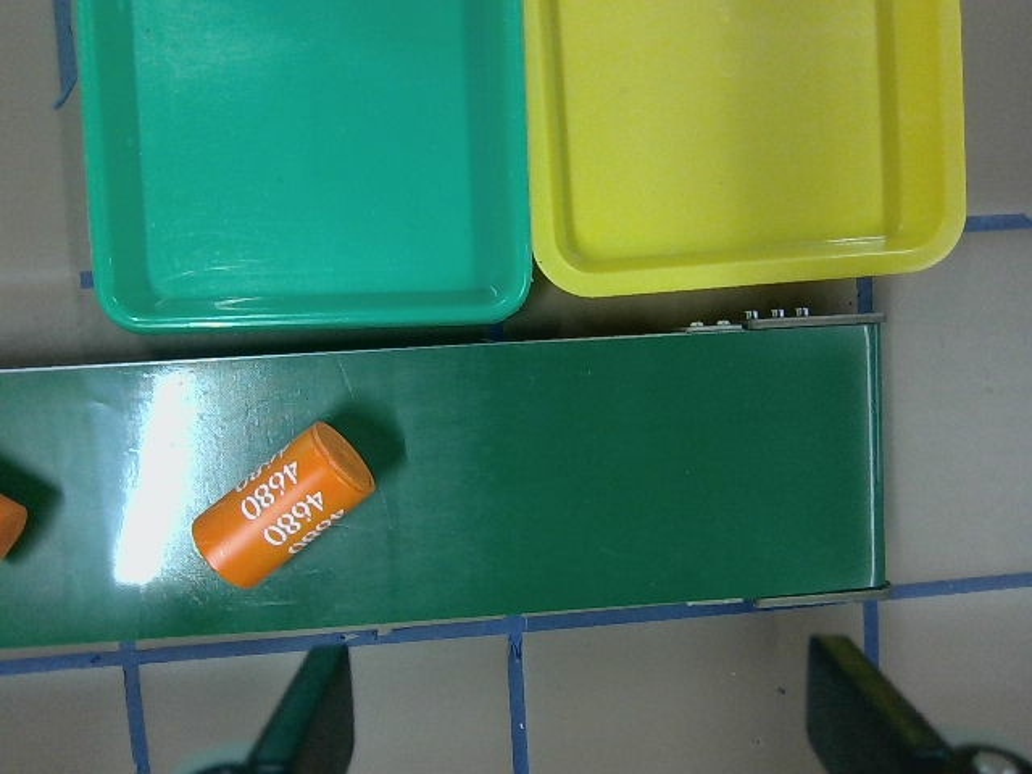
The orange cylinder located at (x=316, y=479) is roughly 4.6 centimeters across.
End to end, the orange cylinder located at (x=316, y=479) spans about 9.2 centimeters.
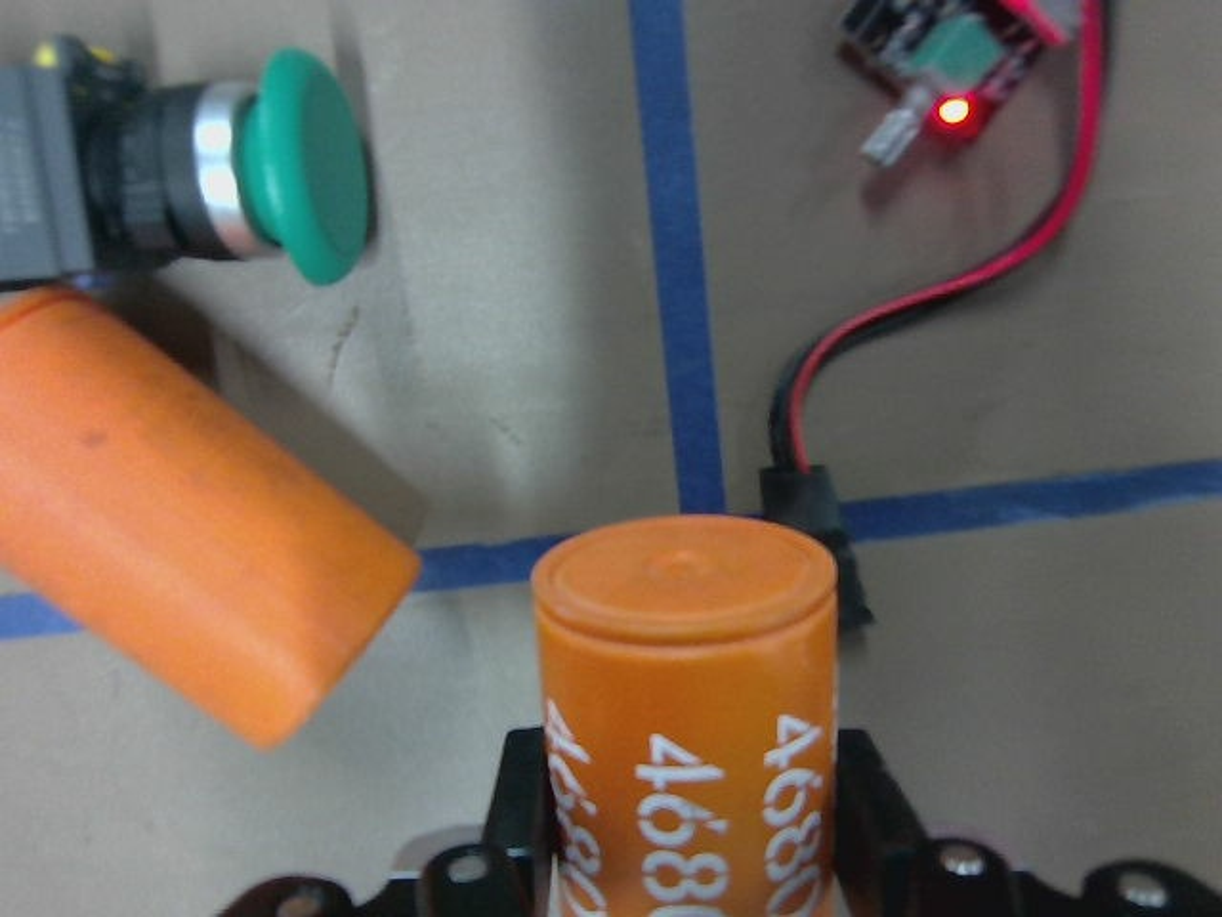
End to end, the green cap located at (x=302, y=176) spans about 3.8 centimeters.
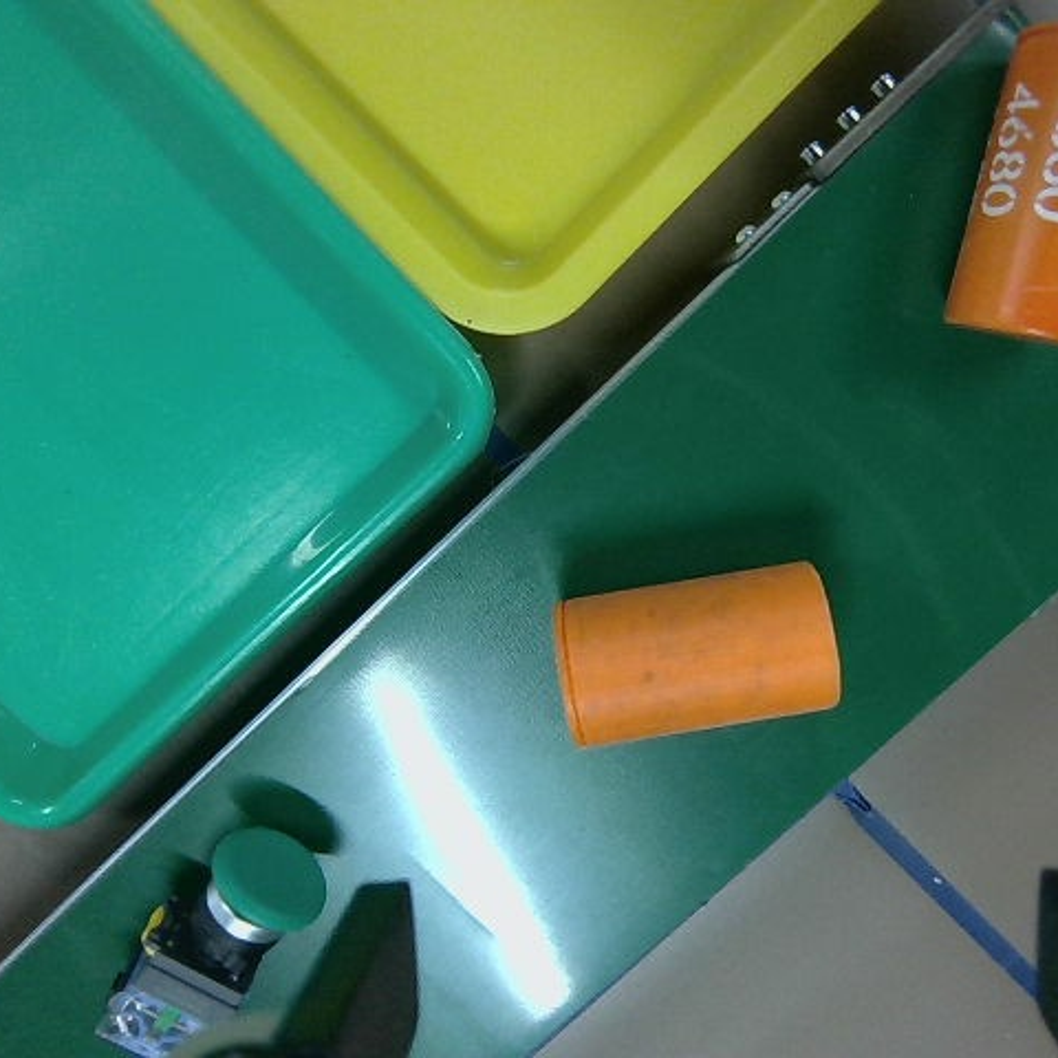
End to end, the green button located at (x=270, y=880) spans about 3.9 centimeters.
